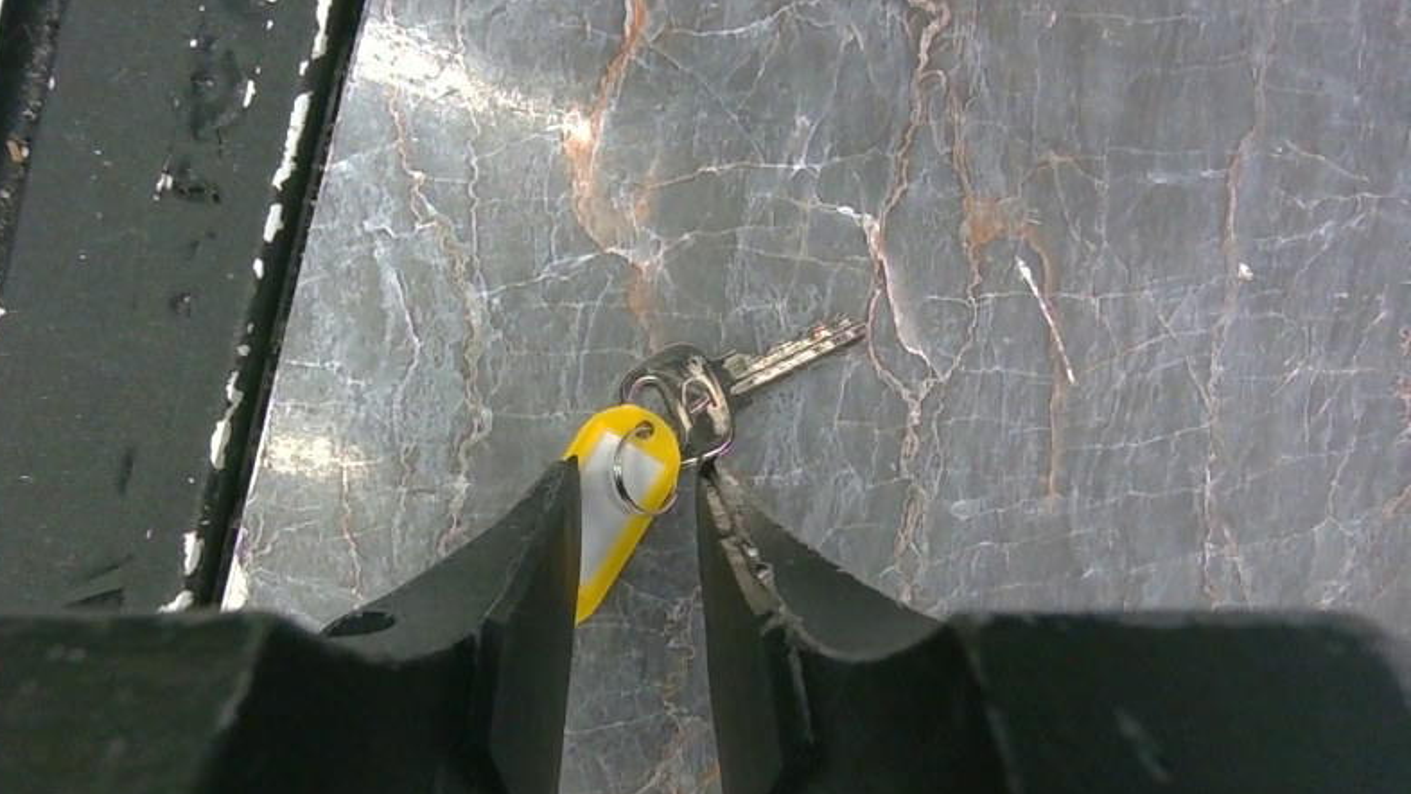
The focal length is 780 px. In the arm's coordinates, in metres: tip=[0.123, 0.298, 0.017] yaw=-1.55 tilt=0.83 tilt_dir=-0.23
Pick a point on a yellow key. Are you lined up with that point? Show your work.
Yellow key: pixel (613, 502)
Going straight down, the gripper lands at: (637, 474)
Gap right in the image ≈ -0.005 m
Gap up in the image ≈ -0.005 m
Image right, in the arm's axes = (cos(yaw), sin(yaw)) = (cos(-1.55), sin(-1.55)) = (0.021, -1.000)
Image up, in the arm's axes = (-sin(yaw), cos(yaw)) = (1.000, 0.021)
Move = gap right * image right + gap up * image up = -0.005 * (0.021, -1.000) + (-0.005) * (1.000, 0.021) = (-0.005, 0.005) m
Target = tip + move = (0.123, 0.298) + (-0.005, 0.005) = (0.118, 0.303) m
Distance to move = sqrt((-0.005)^2 + 0.005^2) = 0.007 m
Lined up (within 0.02 m)? 0.007 < 0.02, so yes
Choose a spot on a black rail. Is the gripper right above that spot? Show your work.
Black rail: pixel (122, 313)
Going straight down, the gripper lands at: (637, 474)
Gap right in the image ≈ -0.089 m
Gap up in the image ≈ 0.032 m
Image right, in the arm's axes = (cos(yaw), sin(yaw)) = (cos(-1.55), sin(-1.55)) = (0.021, -1.000)
Image up, in the arm's axes = (-sin(yaw), cos(yaw)) = (1.000, 0.021)
Move = gap right * image right + gap up * image up = -0.089 * (0.021, -1.000) + 0.032 * (1.000, 0.021) = (0.030, 0.090) m
Target = tip + move = (0.123, 0.298) + (0.030, 0.090) = (0.153, 0.388) m
Distance to move = sqrt(0.030^2 + 0.090^2) = 0.095 m
Lined up (within 0.02 m)? 0.095 >= 0.02, so no
